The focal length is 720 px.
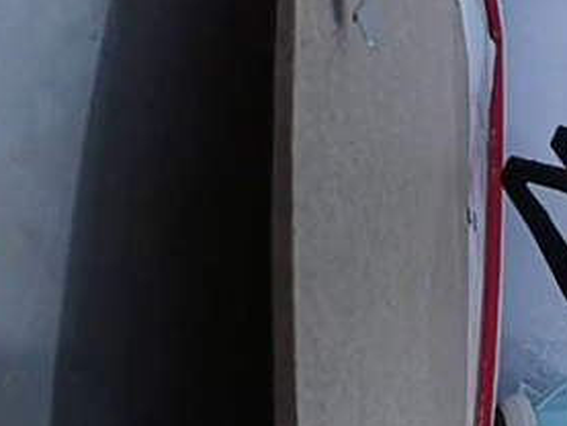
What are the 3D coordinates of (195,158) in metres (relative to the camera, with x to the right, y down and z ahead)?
(-0.014, -0.008, 0.112)

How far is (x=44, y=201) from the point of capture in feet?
0.261

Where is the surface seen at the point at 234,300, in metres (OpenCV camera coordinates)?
(-0.009, 0.015, 0.125)

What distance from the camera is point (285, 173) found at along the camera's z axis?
0.080 m

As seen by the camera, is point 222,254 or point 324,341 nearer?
point 324,341

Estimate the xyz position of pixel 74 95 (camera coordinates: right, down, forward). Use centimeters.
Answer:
(-2.5, -1.4, 8.4)

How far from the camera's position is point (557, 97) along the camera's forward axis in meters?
0.860

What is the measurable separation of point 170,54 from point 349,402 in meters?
0.057

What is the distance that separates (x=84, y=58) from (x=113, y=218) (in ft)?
0.069

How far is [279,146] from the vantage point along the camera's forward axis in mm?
81

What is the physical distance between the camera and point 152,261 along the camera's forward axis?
101mm

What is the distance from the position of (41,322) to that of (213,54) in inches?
2.23

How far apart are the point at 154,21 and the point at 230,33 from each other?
24 mm

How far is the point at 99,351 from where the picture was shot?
9.0 centimetres

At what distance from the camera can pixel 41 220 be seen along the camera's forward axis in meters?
0.079

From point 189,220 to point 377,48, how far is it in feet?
0.157

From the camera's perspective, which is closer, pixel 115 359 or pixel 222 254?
pixel 115 359

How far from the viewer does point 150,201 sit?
100mm

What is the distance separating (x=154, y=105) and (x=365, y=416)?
0.056 metres

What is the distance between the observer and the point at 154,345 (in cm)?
10.2
